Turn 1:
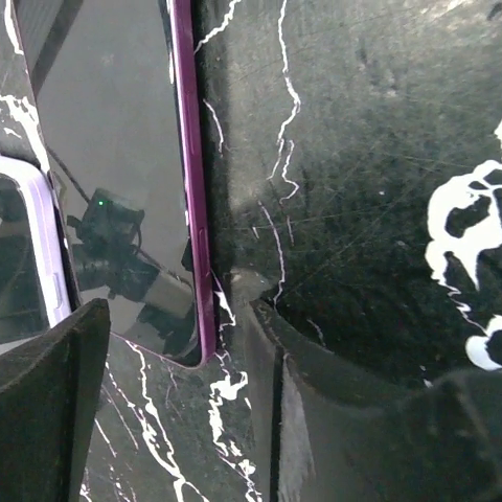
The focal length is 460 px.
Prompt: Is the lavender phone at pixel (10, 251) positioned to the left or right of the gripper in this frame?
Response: left

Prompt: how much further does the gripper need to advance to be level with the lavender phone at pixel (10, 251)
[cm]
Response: around 5.7 cm

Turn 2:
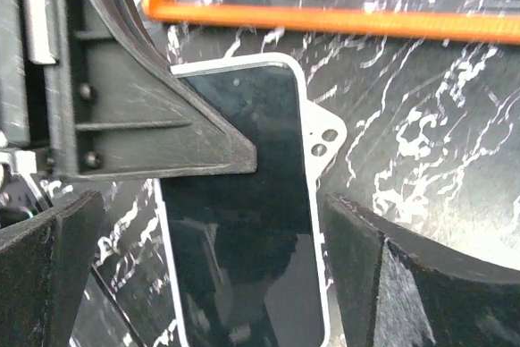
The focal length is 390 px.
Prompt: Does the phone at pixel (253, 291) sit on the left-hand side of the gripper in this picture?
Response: no

